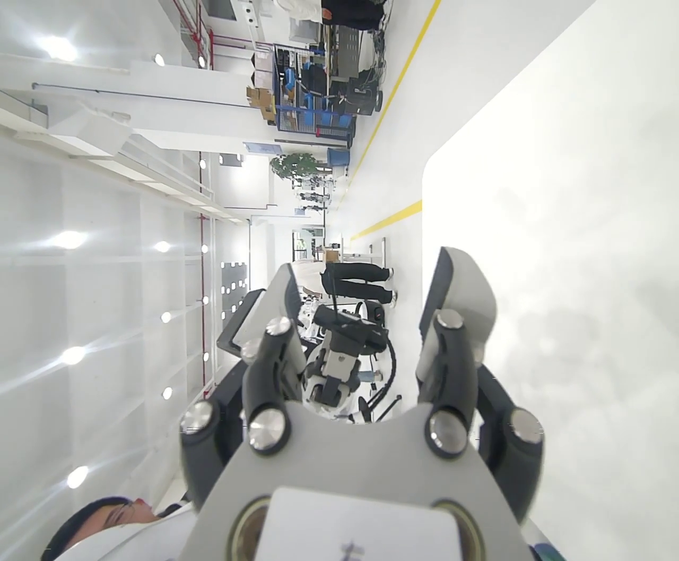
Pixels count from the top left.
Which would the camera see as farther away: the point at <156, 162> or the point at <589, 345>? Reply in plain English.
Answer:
The farther one is the point at <156, 162>.
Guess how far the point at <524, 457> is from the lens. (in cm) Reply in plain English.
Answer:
Roughly 6.2 cm from the viewpoint.
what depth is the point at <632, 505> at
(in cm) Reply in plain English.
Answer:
Approximately 19.9 cm.
